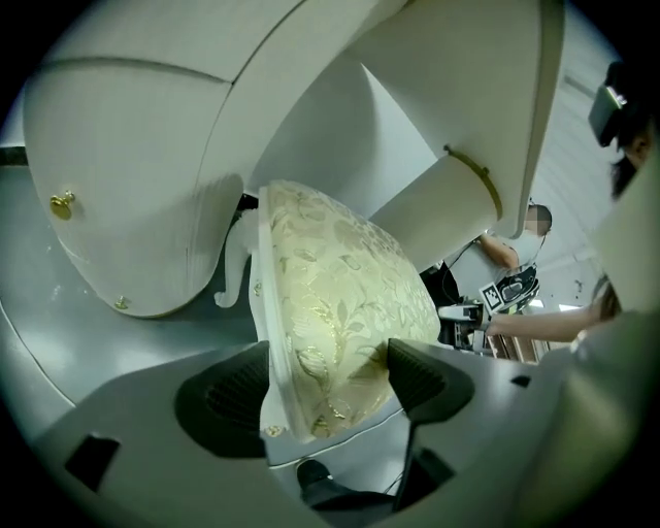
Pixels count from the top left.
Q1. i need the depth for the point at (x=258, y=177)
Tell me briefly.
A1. 54.8 centimeters from the camera.

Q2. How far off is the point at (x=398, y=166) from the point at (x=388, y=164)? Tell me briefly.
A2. Roughly 7.1 centimeters.

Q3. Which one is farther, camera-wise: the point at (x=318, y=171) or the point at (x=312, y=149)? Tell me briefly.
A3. It's the point at (x=318, y=171).

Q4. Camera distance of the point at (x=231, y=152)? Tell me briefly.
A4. Around 13.0 centimeters.

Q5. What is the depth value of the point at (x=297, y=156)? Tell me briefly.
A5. About 52.5 centimeters from the camera.

